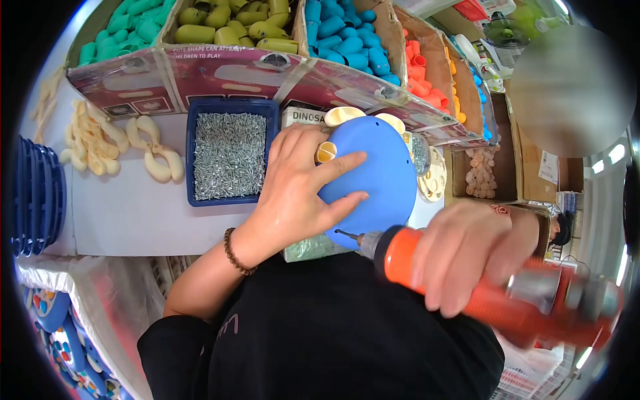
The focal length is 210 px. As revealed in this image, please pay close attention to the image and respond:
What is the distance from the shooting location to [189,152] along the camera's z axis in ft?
0.62

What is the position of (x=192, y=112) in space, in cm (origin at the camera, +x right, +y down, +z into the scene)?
(-14.8, -10.6, 17.4)

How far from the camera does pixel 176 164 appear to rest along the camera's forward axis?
0.21 m

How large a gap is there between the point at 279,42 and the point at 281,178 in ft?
0.41

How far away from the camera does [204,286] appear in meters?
0.18

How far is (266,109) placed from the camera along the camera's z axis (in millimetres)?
227

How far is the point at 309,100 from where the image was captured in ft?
0.74

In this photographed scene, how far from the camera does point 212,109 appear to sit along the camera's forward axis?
7.68 inches

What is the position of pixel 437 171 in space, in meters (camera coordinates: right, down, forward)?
(0.277, -0.091, 0.448)

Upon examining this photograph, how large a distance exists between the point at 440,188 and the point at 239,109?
0.46 metres

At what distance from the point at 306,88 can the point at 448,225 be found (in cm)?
19.4

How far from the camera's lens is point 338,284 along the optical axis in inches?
7.99

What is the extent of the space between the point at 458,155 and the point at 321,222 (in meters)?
0.56

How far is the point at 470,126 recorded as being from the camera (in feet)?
1.08

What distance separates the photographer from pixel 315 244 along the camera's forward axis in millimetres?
251

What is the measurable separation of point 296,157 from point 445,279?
15.0 cm

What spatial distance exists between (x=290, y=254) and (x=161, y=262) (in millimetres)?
498

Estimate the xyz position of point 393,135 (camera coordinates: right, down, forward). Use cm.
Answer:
(8.3, -9.0, 23.1)

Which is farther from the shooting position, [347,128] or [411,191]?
[411,191]
